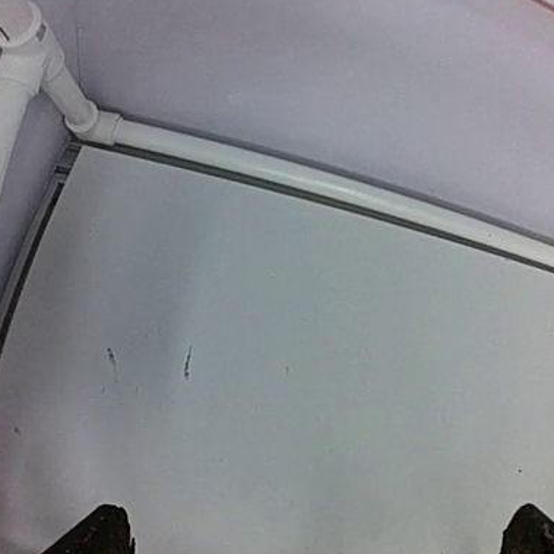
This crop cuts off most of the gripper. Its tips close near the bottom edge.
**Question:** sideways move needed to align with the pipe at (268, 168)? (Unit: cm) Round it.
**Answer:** 6 cm left.

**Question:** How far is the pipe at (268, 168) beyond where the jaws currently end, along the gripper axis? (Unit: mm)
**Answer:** Around 427 mm.

